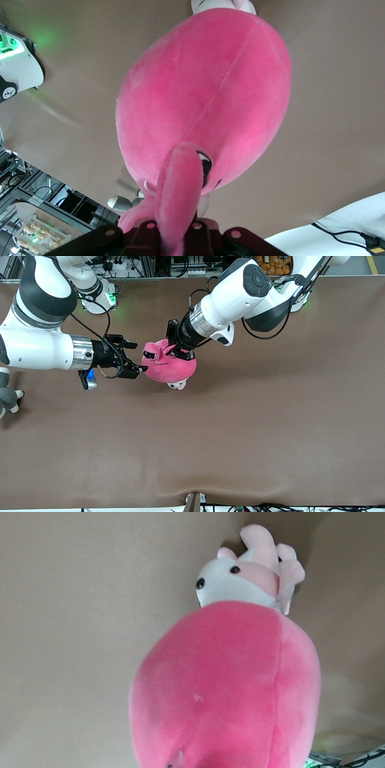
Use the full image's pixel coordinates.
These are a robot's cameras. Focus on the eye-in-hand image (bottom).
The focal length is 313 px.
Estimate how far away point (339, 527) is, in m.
0.426
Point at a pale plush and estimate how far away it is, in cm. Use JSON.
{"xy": [245, 573], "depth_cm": 34.8}
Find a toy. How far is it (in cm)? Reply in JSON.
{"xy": [224, 695], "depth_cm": 20.2}
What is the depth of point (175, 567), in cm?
48.1
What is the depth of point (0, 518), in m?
0.429
